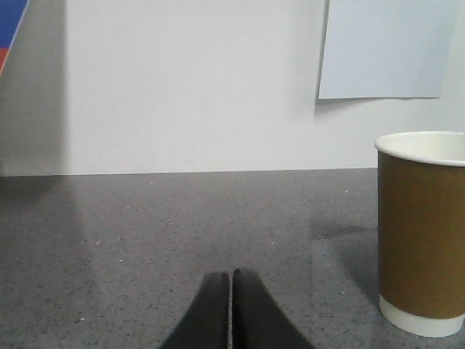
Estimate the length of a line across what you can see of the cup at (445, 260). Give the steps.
Actual size ≈ 15.0 cm
Opposite edges: (445, 131), (445, 337)
Apparent size = 337 − 131 = 206 px
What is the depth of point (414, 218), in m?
0.28
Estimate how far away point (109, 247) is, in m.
0.45
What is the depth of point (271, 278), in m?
0.38
